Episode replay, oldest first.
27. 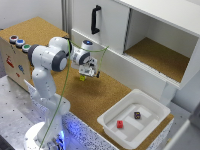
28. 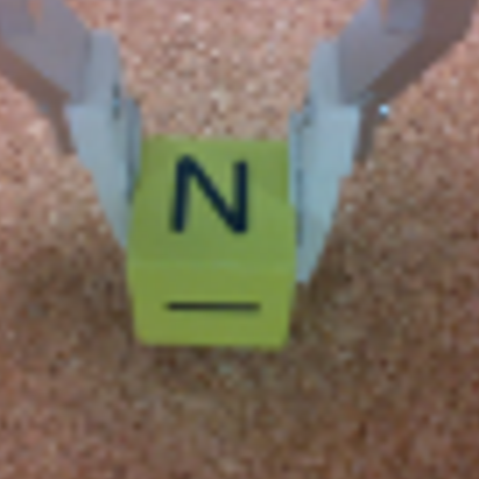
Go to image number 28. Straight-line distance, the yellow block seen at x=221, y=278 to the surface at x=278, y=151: 33 millimeters.
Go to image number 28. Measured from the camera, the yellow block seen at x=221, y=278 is 156 millimeters away.
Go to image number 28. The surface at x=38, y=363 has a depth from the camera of 178 millimeters.
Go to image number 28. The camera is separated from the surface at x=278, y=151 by 168 millimeters.
